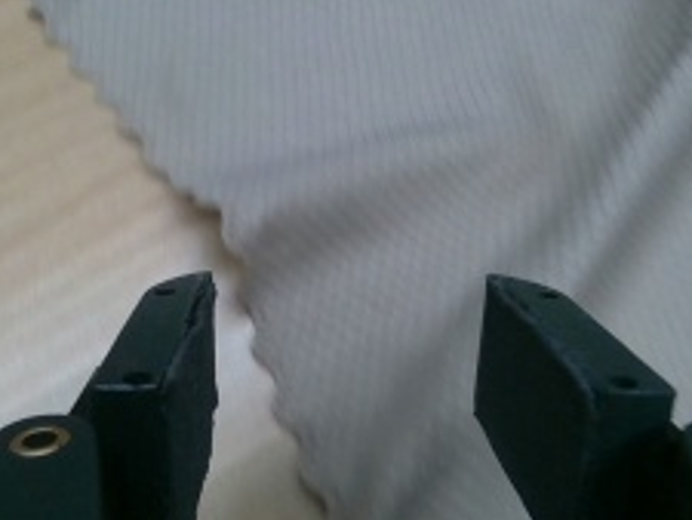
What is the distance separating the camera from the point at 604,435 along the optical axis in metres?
0.072

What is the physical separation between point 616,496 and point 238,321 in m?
0.084

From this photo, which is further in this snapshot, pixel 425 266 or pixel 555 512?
pixel 425 266

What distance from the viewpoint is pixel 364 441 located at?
0.128m

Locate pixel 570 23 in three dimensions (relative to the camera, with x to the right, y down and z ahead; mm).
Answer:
(62, -66, 195)

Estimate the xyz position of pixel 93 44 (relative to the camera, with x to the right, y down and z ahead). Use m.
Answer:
(-0.068, -0.058, 0.177)

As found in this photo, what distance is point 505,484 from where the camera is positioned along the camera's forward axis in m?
0.126

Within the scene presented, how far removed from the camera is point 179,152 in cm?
16.0

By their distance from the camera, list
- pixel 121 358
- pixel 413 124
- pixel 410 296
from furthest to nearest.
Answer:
pixel 413 124
pixel 410 296
pixel 121 358

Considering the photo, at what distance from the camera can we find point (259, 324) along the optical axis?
0.454ft

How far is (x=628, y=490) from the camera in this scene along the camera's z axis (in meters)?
0.073

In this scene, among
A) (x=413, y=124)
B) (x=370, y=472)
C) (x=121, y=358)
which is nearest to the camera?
(x=121, y=358)

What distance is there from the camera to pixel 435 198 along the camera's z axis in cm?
16.0

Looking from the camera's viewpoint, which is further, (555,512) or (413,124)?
(413,124)

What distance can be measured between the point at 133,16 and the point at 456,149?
0.096m

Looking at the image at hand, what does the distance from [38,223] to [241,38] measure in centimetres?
7.5

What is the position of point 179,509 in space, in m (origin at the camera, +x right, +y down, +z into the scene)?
(-0.019, 0.029, 0.075)

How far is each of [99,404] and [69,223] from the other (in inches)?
3.53

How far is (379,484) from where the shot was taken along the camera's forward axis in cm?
12.4

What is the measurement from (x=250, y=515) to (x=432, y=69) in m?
0.123

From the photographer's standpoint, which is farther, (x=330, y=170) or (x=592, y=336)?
(x=330, y=170)

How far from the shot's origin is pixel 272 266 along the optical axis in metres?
0.146

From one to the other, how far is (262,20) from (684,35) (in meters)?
0.116
